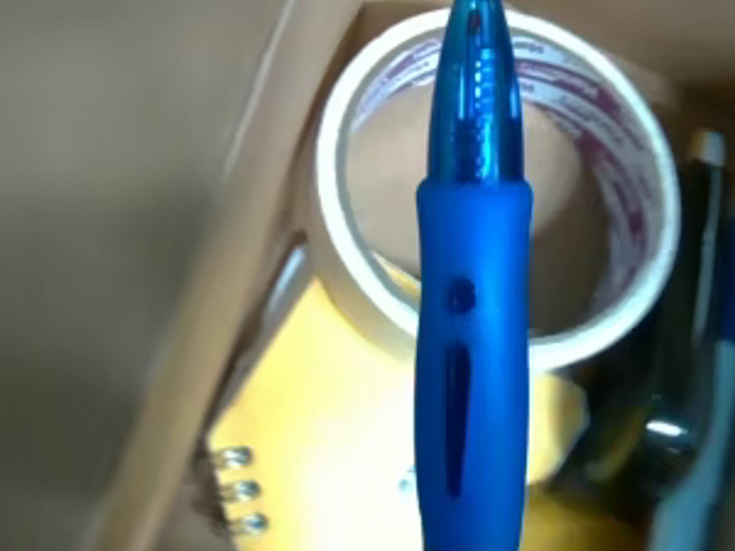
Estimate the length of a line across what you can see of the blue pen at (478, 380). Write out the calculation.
True span ≈ 1.1 cm
Endpoints: (415, 380), (527, 381)
Span in pixels = √((527 − 415)² + (381 − 380)²) = 112 px
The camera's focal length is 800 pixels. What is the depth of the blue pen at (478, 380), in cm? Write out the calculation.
Distance from the camera = focal length × true span / span in pixels = 800 × 1.1 / 112 = 7.9 cm
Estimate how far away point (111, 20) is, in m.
0.117
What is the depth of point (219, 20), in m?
0.120
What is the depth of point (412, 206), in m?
0.214
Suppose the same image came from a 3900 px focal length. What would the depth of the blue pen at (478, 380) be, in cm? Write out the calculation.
Distance from the camera = focal length × true span / span in pixels = 3900 × 1.1 / 112 = 38.3 cm
